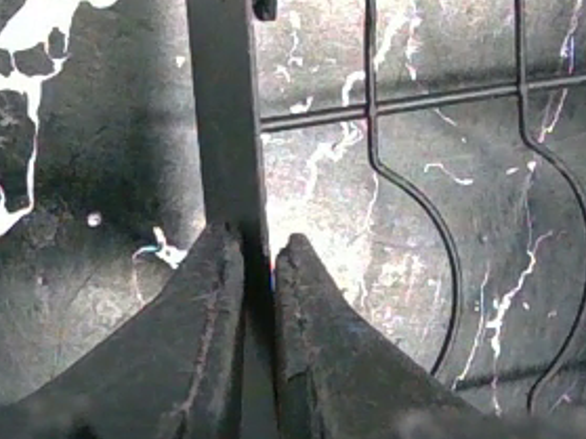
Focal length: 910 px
Q1. depth of the spot at (469, 240)
A1. ~22.5 centimeters.

Q2. If I'm looking through this camera, how far away is the spot at (217, 360)?
A2. ~9.5 centimeters.

Q3. please estimate depth for the spot at (223, 356)
A3. ~9.7 centimeters.

Q4. For this image, determine the depth of the spot at (66, 204).
A4. ~19.6 centimeters.

Q5. Estimate the camera's range to the spot at (158, 53).
A5. ~19.2 centimeters.

